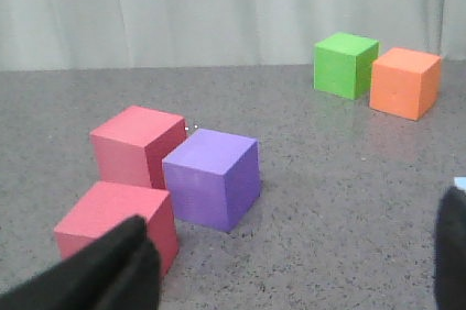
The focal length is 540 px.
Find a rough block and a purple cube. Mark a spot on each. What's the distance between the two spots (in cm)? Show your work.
Rough block: at (344, 56), depth ≈ 66.0 cm
Purple cube: at (212, 172), depth ≈ 43.6 cm
Difference in the image plane ≈ 17.6 cm
Depth difference = 66.0 - 43.6 = 22.4 cm
Distance = √(difference in the image plane² + depth difference²) = √(17.6² + 22.4²) = 28.5 cm
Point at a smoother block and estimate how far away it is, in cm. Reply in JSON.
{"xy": [108, 202], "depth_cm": 40.0}
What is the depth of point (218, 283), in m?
0.41
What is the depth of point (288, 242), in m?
0.45
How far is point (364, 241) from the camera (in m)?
0.45
